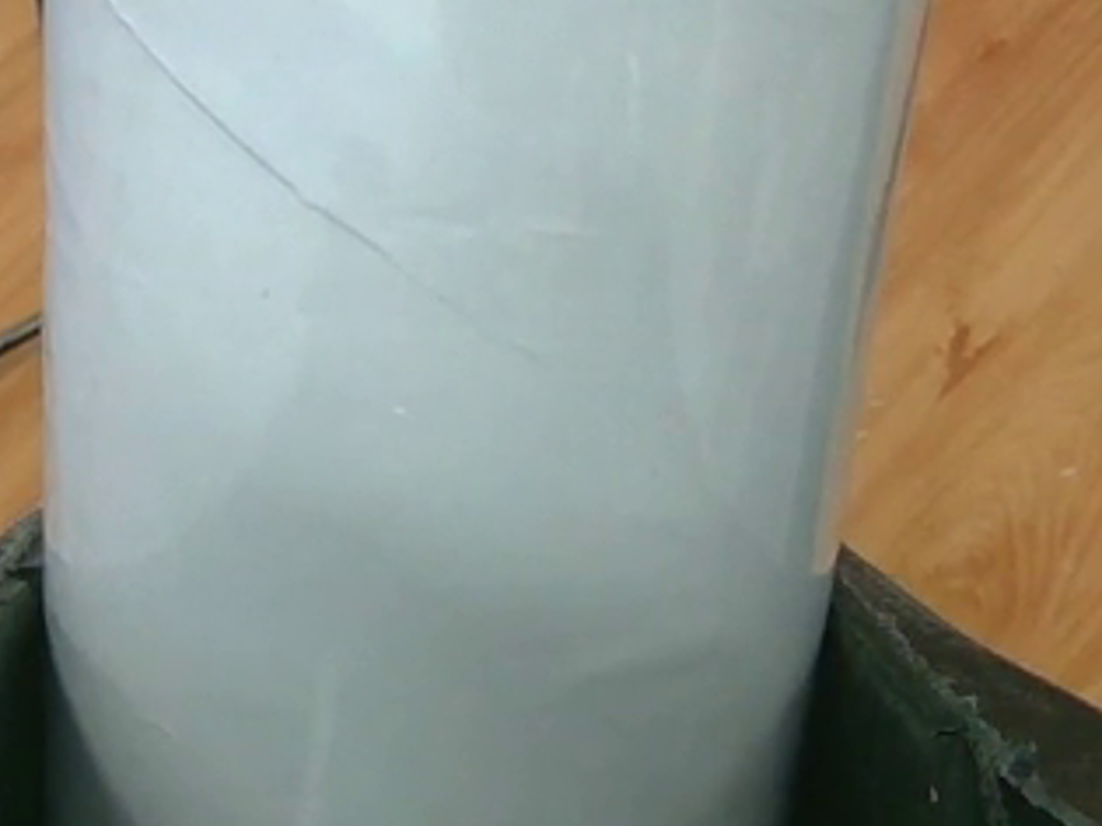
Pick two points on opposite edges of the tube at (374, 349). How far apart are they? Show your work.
Actual size ≈ 5.3 cm
Edges: (47, 349), (855, 349)
Size in pixels = 855 - 47 = 808 px
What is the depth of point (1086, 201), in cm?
42.6
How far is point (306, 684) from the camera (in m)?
0.10
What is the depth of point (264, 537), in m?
0.09
